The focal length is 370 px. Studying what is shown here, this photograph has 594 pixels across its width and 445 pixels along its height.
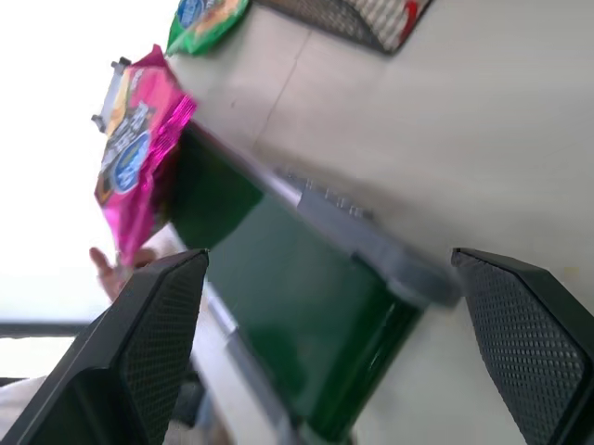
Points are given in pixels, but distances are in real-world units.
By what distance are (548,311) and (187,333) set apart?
7.5cm

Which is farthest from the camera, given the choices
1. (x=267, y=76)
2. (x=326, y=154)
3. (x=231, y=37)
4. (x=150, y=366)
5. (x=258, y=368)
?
(x=231, y=37)

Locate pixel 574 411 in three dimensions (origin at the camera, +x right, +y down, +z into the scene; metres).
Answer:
(0.046, 0.031, 0.059)

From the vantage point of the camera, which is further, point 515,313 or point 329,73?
point 329,73

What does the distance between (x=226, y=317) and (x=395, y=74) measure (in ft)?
0.669

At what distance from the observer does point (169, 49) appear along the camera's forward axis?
580mm

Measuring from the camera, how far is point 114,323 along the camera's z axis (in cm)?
6.3

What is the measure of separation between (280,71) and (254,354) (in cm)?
27.9

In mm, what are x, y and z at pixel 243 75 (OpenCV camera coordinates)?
(-61, -174, 419)

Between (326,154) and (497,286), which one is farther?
(326,154)

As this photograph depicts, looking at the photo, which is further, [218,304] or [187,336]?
[218,304]

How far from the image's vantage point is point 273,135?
0.347 m

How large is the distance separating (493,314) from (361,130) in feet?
0.676

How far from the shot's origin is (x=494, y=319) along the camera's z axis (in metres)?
0.082

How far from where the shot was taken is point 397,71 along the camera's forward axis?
256 millimetres

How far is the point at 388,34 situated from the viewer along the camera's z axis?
0.873ft

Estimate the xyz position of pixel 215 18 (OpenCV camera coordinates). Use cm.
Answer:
(-10.6, -27.4, 47.3)

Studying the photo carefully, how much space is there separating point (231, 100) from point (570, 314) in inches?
16.34

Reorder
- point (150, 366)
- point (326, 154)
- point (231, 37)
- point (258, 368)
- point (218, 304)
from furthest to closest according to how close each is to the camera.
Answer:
point (231, 37) → point (326, 154) → point (218, 304) → point (258, 368) → point (150, 366)

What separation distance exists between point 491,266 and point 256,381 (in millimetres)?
153

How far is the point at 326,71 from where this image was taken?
1.024 feet

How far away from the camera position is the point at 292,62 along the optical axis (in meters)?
0.353

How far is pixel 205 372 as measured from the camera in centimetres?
33.8
